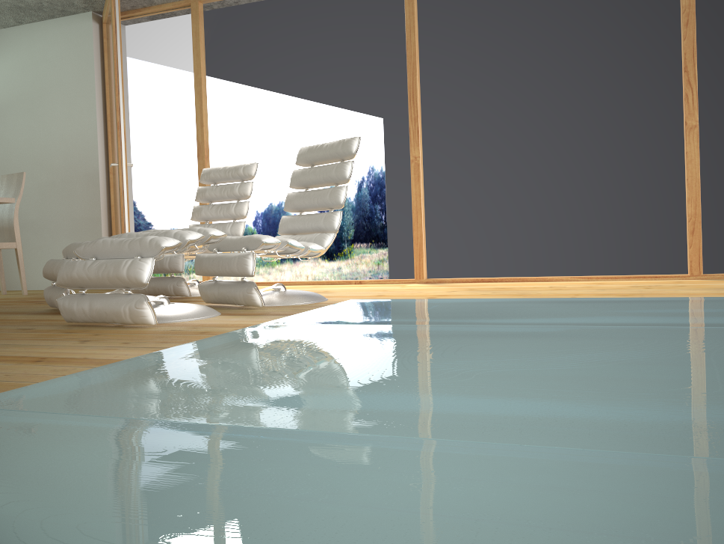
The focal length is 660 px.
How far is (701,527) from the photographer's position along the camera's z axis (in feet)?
2.46

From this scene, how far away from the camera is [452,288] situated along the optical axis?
4.42 meters

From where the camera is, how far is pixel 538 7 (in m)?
4.63

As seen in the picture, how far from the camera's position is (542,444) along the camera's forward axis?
1065mm

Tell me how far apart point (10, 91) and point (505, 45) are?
4543 mm

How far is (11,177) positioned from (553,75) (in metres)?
4.42

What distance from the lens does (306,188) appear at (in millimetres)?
4224

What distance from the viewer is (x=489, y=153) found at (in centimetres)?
481

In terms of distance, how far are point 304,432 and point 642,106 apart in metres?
4.07

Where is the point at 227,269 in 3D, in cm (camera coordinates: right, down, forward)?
(-72, -2, 352)

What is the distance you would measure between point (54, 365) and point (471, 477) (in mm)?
1502

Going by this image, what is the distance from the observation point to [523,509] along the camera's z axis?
817 millimetres

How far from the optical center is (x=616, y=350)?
188 cm

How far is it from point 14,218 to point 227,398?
4712 millimetres

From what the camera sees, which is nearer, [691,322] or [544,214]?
[691,322]

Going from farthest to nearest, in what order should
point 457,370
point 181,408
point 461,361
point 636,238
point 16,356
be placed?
point 636,238 > point 16,356 > point 461,361 > point 457,370 > point 181,408

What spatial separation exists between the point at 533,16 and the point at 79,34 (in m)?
3.92

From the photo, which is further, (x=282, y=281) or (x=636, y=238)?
(x=282, y=281)

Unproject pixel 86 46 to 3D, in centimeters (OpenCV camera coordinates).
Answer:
(-244, -200, 581)

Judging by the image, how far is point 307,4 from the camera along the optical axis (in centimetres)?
523

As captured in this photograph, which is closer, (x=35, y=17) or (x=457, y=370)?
(x=457, y=370)

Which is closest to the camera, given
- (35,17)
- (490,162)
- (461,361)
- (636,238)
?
(461,361)

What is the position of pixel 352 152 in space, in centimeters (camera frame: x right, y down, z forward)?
(-6, -71, 394)
